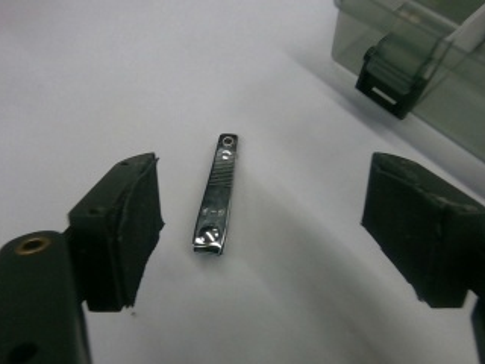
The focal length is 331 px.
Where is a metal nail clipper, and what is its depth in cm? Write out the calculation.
Location: (217, 194)
Endpoints: (204, 190), (231, 195)
Size in the image = sqrt((231 - 204)^2 + (195 - 190)^2) = 27 px
Physical size: about 1.2 cm
Distance = focal length * physical size / size in the image = 331 * 1.2 / 27 = 14.7 cm
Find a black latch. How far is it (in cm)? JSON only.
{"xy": [385, 82], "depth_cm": 13.8}
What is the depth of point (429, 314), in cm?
11.7
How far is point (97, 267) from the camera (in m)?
0.070
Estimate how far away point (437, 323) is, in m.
0.115
